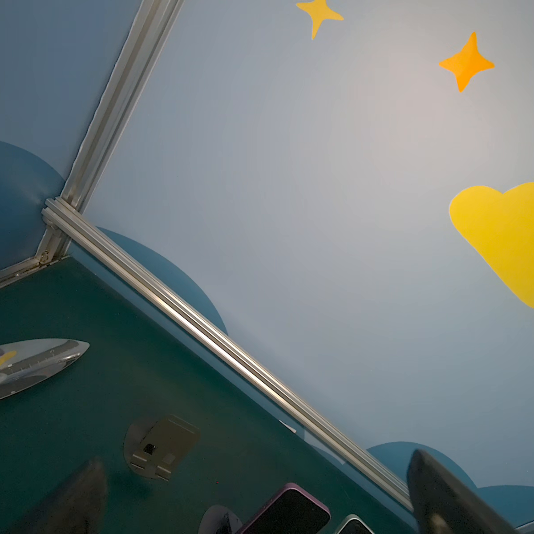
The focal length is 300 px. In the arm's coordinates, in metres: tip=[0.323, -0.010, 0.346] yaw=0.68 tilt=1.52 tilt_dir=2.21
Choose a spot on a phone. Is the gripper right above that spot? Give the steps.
Phone: at (292, 512)
Going straight down, the gripper lands: below the picture
Error right in the picture ~ 0.209 m
Error up in the picture ~ 0.122 m
Picture right, in the arm's axes = (cos(yaw), sin(yaw)) = (cos(0.68), sin(0.68)) = (0.778, 0.629)
Picture up, in the arm's axes = (-sin(yaw), cos(yaw)) = (-0.629, 0.778)
Move = error right * picture right + error up * picture up = 0.209 * (0.778, 0.629) + 0.122 * (-0.629, 0.778) = (0.086, 0.226) m
New position = tip + move = (0.323, -0.010) + (0.086, 0.226) = (0.409, 0.216) m
Length of the move = sqrt(0.086**2 + 0.226**2) = 0.242 m
Lined up (within 0.02 m)? 0.242 >= 0.02, so no
